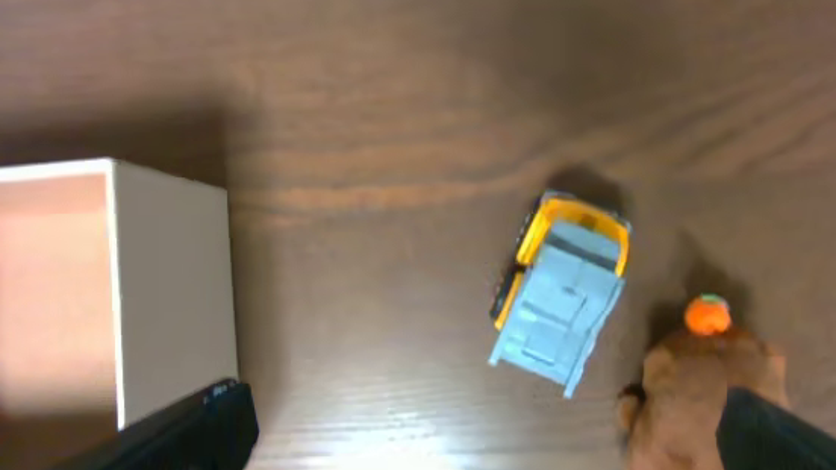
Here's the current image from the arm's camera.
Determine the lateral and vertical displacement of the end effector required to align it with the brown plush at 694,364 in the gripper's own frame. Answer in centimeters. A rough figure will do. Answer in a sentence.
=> The alignment correction needed for the brown plush at 694,364 in the end effector's frame is 11 cm to the right and 9 cm down.
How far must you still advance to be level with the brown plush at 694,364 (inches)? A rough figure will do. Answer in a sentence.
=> The remaining forward travel before the fingers are even with the brown plush at 694,364 is 5 in.
